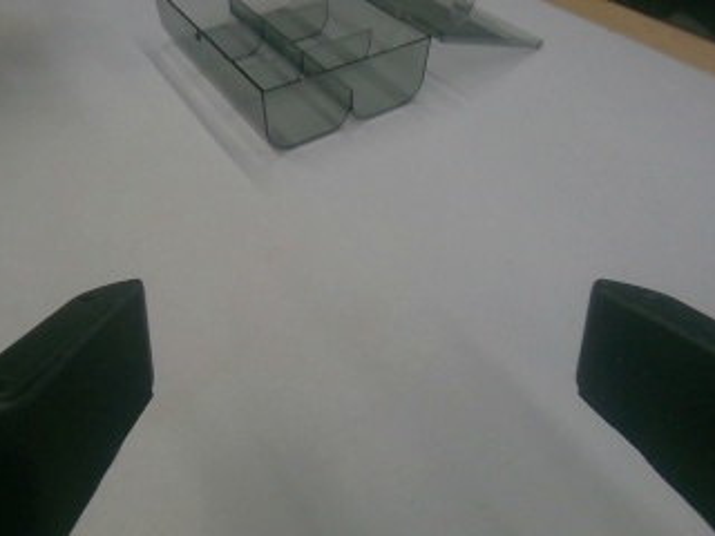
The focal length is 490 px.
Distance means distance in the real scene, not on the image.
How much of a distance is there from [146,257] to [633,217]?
10.49 inches

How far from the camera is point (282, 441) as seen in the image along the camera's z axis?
190mm

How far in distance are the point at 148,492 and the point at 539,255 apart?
213 mm

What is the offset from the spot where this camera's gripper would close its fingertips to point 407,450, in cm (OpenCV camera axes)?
(2.1, 6.5, 7.9)

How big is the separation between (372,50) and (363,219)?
165mm

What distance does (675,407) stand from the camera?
79mm

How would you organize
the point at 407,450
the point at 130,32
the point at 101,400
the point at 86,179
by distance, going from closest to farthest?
the point at 101,400 → the point at 407,450 → the point at 86,179 → the point at 130,32

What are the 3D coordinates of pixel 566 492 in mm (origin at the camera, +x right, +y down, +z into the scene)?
(77, 83, 187)

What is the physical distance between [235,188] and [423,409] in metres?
0.163

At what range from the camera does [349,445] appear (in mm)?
191

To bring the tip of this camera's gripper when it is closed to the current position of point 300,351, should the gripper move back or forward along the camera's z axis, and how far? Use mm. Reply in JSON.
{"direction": "forward", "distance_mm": 103}

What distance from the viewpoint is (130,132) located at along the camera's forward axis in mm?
308

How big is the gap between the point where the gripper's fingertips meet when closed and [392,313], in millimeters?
122

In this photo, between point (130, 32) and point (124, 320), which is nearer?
point (124, 320)

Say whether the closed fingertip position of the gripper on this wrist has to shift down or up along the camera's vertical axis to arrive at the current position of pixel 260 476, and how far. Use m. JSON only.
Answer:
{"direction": "down", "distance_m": 0.073}

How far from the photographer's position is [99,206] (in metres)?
0.264

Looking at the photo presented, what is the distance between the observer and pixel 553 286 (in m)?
0.249

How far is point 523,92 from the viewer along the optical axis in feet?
1.186

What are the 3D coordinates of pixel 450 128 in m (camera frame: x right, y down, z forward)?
(0.061, -0.093, 0.330)

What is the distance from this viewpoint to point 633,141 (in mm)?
330

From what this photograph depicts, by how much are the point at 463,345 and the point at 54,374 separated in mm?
188

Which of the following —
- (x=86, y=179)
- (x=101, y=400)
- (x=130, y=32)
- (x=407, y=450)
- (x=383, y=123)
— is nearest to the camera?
(x=101, y=400)

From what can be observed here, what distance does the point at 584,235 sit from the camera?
27.3 cm

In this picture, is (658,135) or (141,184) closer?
(141,184)

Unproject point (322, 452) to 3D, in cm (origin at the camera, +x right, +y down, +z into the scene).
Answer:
(-1.4, 7.2, 18.9)

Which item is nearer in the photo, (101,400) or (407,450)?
(101,400)

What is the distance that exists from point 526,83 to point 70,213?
0.323 metres
